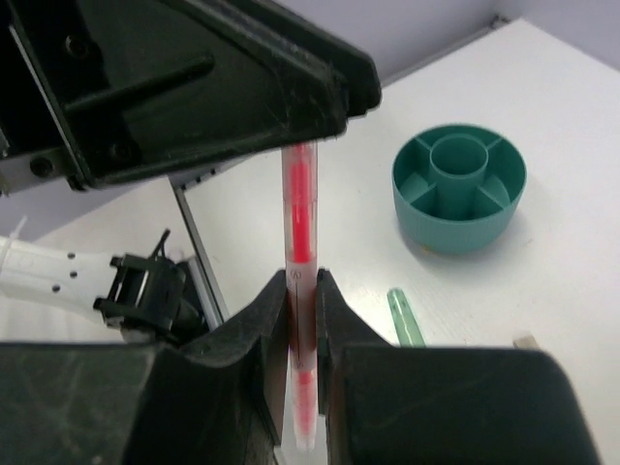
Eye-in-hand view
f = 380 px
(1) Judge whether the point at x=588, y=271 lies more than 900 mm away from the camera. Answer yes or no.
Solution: no
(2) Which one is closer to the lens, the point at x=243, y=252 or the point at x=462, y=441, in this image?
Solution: the point at x=462, y=441
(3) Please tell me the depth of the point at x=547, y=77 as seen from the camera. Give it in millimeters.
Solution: 610 mm
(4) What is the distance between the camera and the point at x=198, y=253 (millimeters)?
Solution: 576 mm
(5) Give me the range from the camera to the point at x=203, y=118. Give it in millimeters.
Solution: 102 mm
